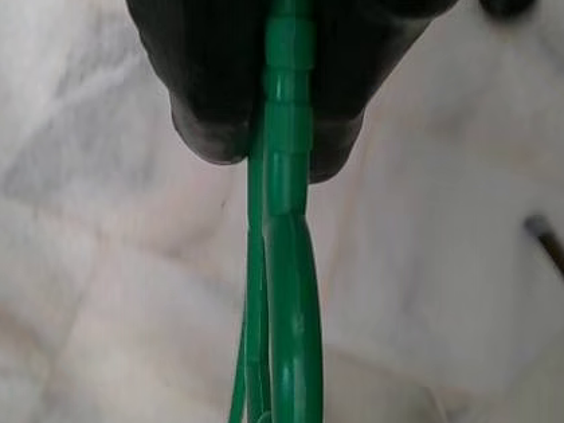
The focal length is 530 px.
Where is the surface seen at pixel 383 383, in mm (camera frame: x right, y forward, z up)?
(122, 656, -209)

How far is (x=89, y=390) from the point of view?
24.78 inches

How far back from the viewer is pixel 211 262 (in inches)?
24.57

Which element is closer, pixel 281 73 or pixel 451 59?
pixel 281 73

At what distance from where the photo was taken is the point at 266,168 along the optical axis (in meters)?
0.07

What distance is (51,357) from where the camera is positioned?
622 millimetres

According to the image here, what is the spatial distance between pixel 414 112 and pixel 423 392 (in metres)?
0.34

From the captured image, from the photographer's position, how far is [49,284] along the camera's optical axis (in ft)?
2.01

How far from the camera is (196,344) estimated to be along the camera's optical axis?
632 mm

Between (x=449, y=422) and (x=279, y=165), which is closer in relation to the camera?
(x=279, y=165)

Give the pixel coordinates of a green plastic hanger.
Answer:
(286,316)

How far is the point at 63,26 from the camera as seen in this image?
588mm

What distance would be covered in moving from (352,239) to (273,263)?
579 millimetres

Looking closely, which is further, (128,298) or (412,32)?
(128,298)

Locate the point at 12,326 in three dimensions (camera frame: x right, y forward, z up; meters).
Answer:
(-0.320, 0.615, -0.138)

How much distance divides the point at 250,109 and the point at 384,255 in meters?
0.59

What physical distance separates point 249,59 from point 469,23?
63.3 cm

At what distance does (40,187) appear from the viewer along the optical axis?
23.66 inches
